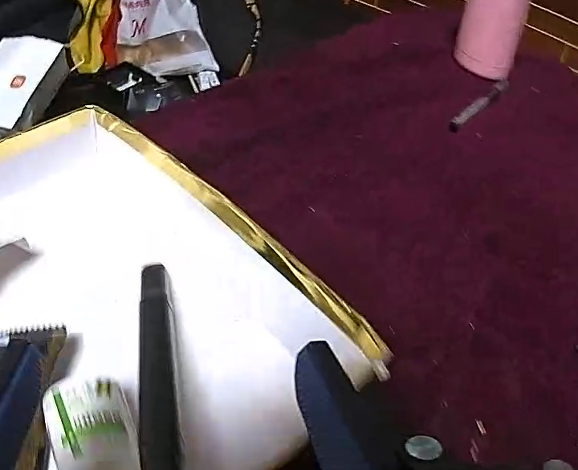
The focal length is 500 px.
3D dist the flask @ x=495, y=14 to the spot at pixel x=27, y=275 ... 0.479 m
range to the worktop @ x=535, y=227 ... 0.323 m
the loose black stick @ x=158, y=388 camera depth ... 0.176 m
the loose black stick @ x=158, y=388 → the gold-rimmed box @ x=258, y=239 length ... 0.083 m
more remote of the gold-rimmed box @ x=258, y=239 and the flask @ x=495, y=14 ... the flask
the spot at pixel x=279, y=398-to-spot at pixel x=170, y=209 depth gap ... 0.049 m
